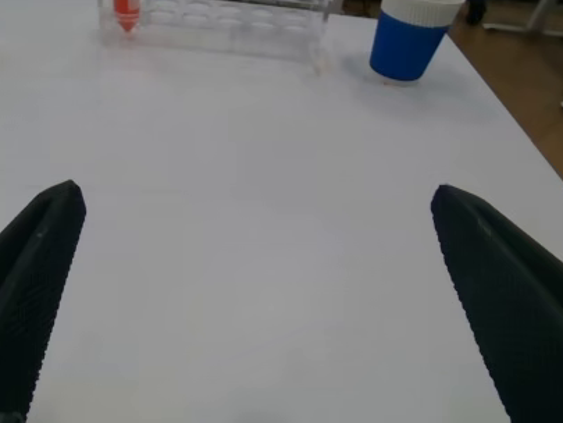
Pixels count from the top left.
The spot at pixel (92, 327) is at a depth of 9.3 inches.
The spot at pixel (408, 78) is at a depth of 20.1 inches.
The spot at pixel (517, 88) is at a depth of 93.0 inches.
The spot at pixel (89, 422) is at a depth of 7.9 inches.
